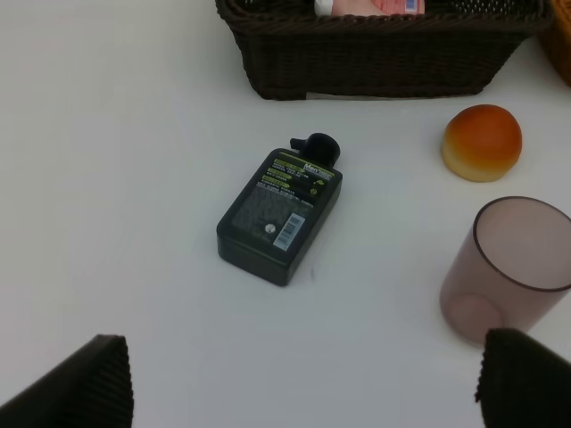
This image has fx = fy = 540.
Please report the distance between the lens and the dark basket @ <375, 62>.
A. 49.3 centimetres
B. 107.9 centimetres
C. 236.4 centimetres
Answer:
A
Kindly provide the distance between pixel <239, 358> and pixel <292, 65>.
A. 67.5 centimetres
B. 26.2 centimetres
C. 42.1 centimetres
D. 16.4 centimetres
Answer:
B
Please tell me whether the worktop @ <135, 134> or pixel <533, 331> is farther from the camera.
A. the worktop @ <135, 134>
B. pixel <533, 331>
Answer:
A
